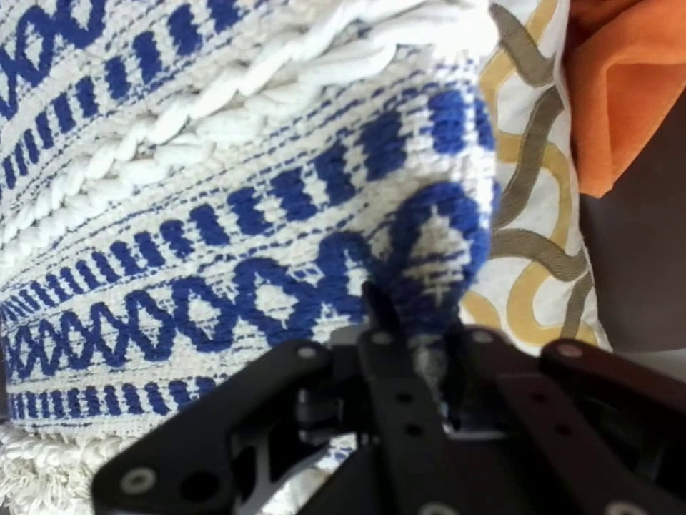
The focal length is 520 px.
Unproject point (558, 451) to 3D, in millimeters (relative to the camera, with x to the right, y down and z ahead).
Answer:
(34, 30, 85)

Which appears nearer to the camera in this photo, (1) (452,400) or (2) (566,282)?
(1) (452,400)

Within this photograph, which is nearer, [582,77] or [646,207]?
[582,77]

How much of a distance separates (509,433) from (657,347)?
63.9cm

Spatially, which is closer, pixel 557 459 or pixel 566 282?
pixel 557 459

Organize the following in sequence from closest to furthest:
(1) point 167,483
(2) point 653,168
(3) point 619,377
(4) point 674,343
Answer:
(1) point 167,483 < (3) point 619,377 < (2) point 653,168 < (4) point 674,343

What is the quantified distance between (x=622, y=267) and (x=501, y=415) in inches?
22.20

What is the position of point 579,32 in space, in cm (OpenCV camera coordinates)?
(18.7, -17.9, 43.6)

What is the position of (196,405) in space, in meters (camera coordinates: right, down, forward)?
(-0.029, 0.029, 0.100)

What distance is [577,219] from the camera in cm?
45.6

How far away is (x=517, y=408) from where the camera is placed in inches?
3.81

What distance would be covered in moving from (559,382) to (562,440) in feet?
0.110

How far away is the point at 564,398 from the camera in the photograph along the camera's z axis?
0.331 ft

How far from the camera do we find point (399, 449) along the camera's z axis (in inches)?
3.29

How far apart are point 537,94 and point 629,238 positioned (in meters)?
0.263

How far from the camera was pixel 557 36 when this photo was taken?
385mm

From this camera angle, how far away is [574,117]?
43.4 centimetres

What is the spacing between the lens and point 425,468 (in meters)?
0.078

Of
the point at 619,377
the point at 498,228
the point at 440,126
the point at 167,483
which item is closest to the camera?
the point at 167,483

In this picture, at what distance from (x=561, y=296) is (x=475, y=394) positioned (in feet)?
1.200

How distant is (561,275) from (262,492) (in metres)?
0.392

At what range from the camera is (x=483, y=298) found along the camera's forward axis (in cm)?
42.5

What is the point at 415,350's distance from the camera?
13.9cm
